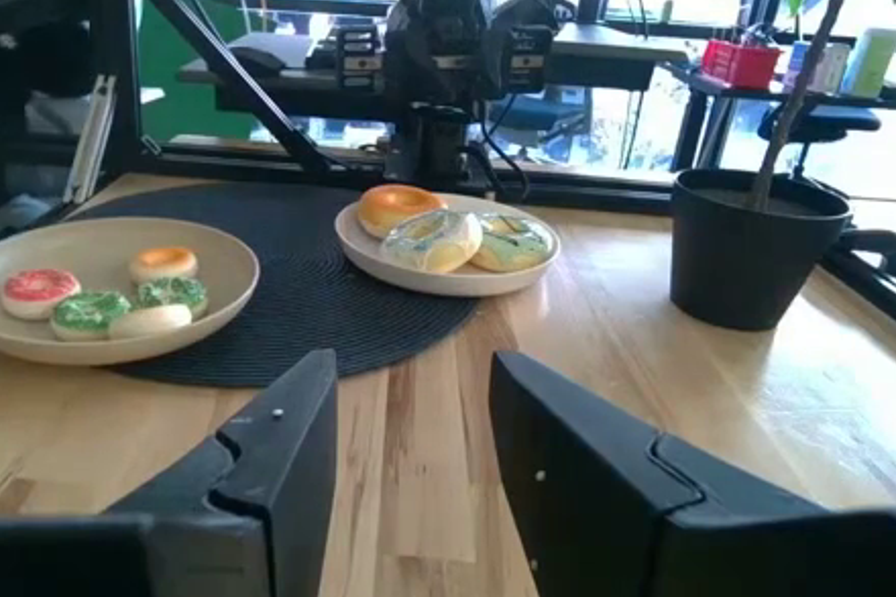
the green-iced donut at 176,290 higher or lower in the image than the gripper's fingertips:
higher
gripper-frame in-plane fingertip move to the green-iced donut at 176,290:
13.5 cm left / 11.7 cm down
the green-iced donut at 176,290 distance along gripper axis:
31.4 cm
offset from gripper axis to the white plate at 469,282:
7.0 cm right / 13.2 cm down
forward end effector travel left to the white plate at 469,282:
36.6 cm
